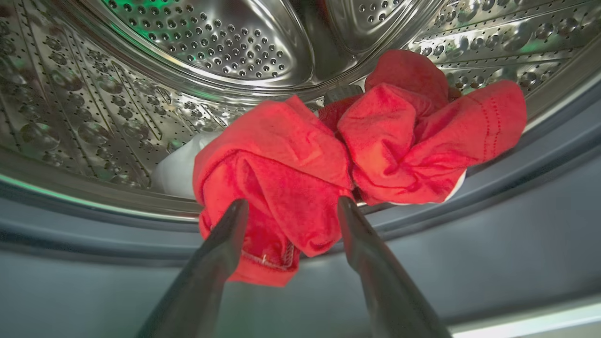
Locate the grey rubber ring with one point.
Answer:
[482,183]

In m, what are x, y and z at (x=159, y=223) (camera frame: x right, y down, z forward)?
(-0.102, 0.044, 0.166)

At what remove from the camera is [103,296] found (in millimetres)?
132

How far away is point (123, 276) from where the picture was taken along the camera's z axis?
145 millimetres

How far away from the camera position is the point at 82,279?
0.130 metres

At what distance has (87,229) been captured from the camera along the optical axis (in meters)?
0.141

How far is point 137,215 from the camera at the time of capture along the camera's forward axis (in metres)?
0.160

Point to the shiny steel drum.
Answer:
(211, 42)

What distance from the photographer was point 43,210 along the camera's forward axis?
128mm

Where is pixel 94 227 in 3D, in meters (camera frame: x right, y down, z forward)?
(-0.133, 0.042, 0.144)

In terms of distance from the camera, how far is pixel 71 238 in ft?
0.441

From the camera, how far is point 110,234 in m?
0.149
